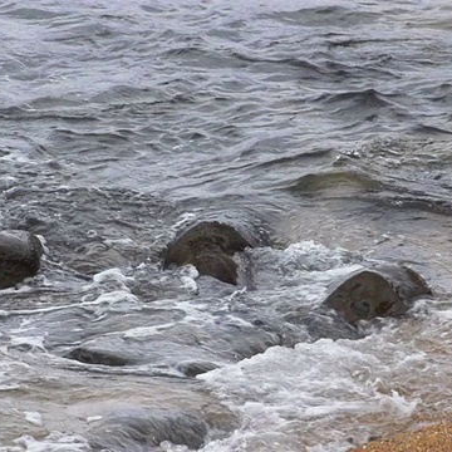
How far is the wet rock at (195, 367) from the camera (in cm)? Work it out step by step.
Opposite edges: (175, 366), (219, 366)
Real size ~ 24.5 cm
Size in the image = 219 - 175 = 44 px
Focal length ~ 2550 px
Distance = focal length * real size / size in the image = 2550 * 24.5 / 44 = 1419.9 cm
